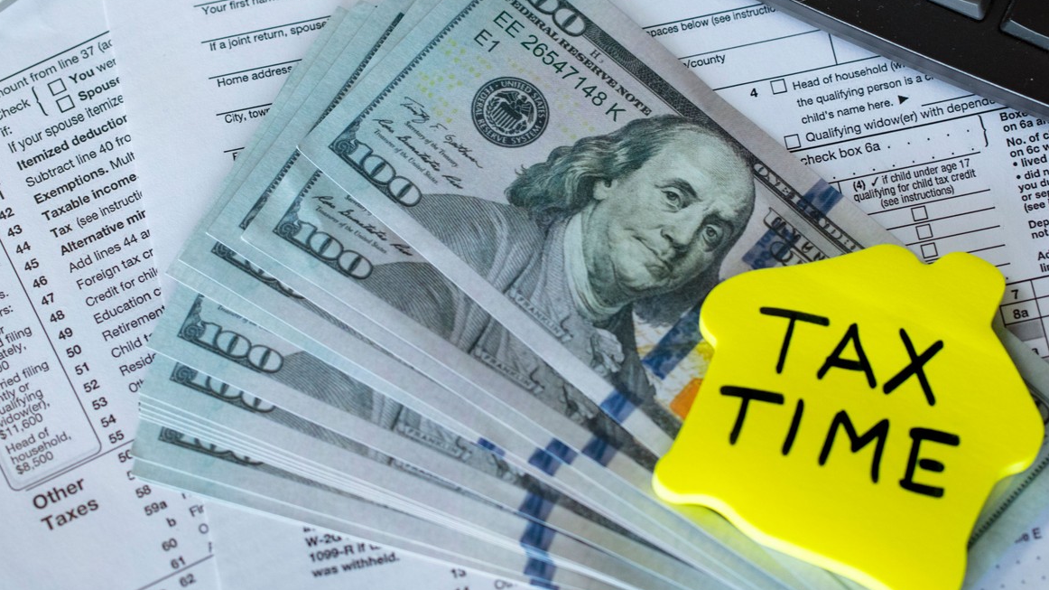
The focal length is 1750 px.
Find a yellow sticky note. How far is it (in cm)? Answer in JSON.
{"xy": [858, 418], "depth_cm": 34.0}
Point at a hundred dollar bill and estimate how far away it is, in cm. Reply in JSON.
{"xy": [338, 510], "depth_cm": 35.2}
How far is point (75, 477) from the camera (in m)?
0.358
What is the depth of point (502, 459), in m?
0.354
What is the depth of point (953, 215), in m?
0.366
